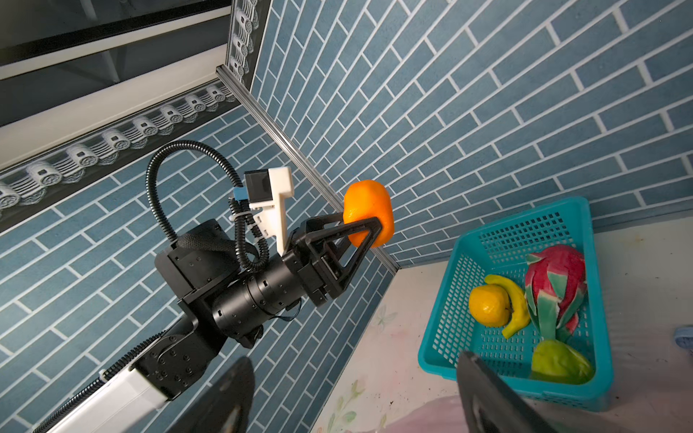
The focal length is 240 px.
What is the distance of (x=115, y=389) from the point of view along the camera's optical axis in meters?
0.23

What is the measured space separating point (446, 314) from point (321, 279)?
0.37m

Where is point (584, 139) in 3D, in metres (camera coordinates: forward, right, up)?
(0.446, 0.424, 0.150)

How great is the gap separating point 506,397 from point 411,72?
1.949ft

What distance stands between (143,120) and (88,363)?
0.59m

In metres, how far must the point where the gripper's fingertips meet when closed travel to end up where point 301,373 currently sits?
0.79

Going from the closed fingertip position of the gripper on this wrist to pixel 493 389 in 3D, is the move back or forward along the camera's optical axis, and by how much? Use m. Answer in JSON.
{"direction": "back", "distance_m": 0.021}

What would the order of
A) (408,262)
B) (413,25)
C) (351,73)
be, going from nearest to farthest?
(413,25)
(351,73)
(408,262)

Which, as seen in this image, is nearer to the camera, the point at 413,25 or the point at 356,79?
the point at 413,25

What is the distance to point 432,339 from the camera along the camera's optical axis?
467 millimetres

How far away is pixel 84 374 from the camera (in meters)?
0.53

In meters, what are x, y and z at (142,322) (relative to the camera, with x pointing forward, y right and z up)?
(0.597, -0.517, -0.218)

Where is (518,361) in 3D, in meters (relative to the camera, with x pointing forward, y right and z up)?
(0.424, 0.289, -0.219)

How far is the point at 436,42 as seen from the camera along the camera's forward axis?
1.556ft

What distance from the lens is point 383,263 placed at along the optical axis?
1.04 meters

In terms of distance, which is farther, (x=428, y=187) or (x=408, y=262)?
(x=408, y=262)

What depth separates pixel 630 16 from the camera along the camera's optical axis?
338 mm

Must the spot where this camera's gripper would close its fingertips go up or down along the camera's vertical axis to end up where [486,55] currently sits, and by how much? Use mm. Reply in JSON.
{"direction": "up", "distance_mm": 345}

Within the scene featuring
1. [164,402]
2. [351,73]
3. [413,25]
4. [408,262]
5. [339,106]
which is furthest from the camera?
[408,262]

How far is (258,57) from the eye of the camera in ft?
2.44

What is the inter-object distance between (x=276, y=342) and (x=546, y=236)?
0.75m

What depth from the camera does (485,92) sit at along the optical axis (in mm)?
483

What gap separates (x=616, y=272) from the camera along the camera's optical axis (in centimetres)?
42.3

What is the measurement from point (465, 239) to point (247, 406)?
2.047 ft

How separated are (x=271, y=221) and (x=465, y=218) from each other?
1.997 ft

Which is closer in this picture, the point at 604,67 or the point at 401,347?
the point at 604,67

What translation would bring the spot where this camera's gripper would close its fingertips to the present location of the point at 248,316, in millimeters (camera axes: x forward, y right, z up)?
(155, -106, -35)
